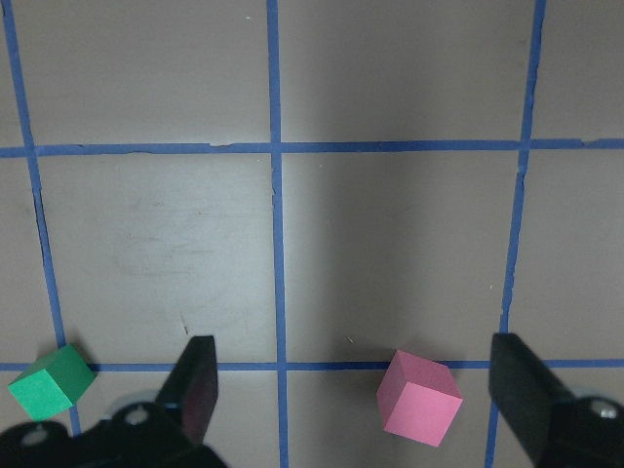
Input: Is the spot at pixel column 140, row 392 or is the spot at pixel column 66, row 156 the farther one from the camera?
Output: The spot at pixel column 140, row 392.
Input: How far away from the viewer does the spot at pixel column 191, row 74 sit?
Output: The spot at pixel column 191, row 74 sits about 0.416m away.
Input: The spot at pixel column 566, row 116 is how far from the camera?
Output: Approximately 0.427m.
